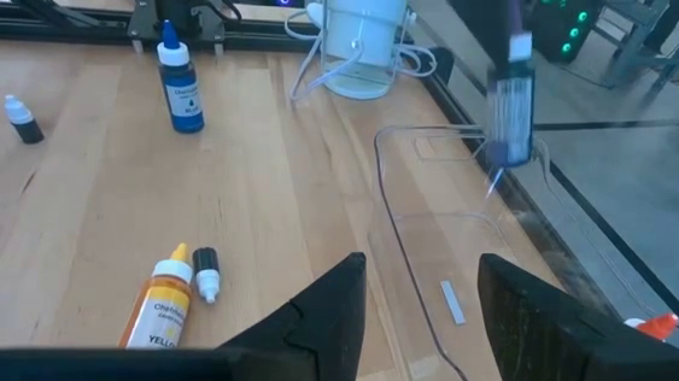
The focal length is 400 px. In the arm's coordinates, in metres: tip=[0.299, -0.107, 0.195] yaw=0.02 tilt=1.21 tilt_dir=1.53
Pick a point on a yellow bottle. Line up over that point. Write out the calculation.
Yellow bottle: pixel (153, 305)
Going straight down, the gripper lands: below the picture
Gap right in the picture ≈ -0.142 m
Gap up in the picture ≈ 0.092 m
Picture right, in the arm's axes = (cos(yaw), sin(yaw)) = (cos(0.02), sin(0.02)) = (1.000, 0.020)
Picture up, in the arm's axes = (-sin(yaw), cos(yaw)) = (-0.020, 1.000)
Move = gap right * picture right + gap up * picture up = -0.142 * (1.000, 0.020) + 0.092 * (-0.020, 1.000) = (-0.144, 0.089) m
Target = tip + move = (0.299, -0.107) + (-0.144, 0.089) = (0.155, -0.018) m
Distance to move = sqrt((-0.144)^2 + 0.089^2) = 0.169 m
Lined up already (within 0.02 m)? 0.169 >= 0.02, so no
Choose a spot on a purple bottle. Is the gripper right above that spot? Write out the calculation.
Purple bottle: pixel (510, 109)
Going straight down, the gripper lands: below the picture
Gap right in the picture ≈ 0.091 m
Gap up in the picture ≈ 0.209 m
Picture right, in the arm's axes = (cos(yaw), sin(yaw)) = (cos(0.02), sin(0.02)) = (1.000, 0.020)
Picture up, in the arm's axes = (-sin(yaw), cos(yaw)) = (-0.020, 1.000)
Move = gap right * picture right + gap up * picture up = 0.091 * (1.000, 0.020) + 0.209 * (-0.020, 1.000) = (0.087, 0.211) m
Target = tip + move = (0.299, -0.107) + (0.087, 0.211) = (0.386, 0.104) m
Distance to move = sqrt(0.087^2 + 0.211^2) = 0.228 m
Lined up (within 0.02 m)? 0.228 >= 0.02, so no
